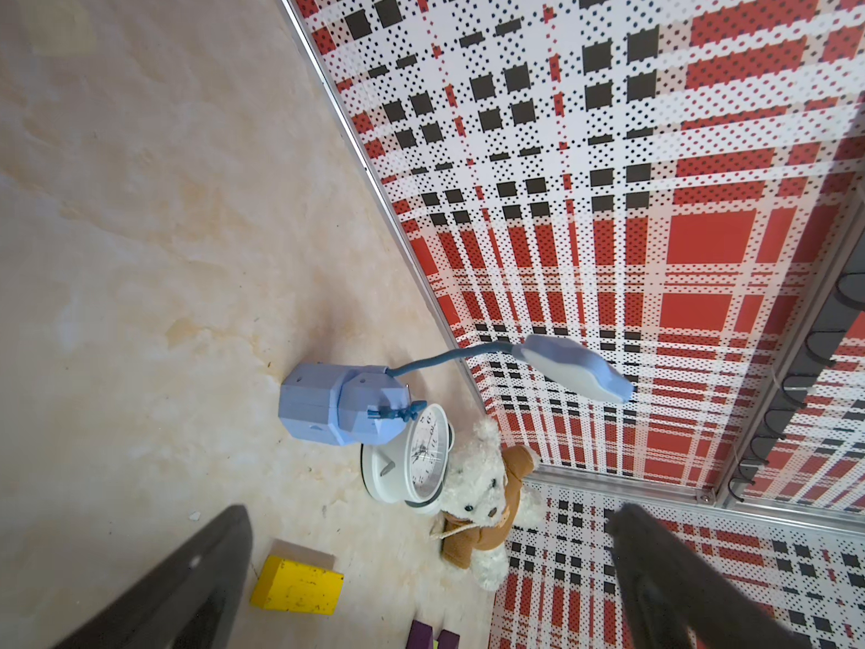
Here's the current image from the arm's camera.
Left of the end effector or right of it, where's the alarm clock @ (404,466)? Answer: left
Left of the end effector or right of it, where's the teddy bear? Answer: right
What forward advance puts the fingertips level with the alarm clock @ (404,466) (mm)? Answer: 205
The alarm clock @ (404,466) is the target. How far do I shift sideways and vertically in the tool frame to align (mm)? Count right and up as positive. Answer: -25, -205
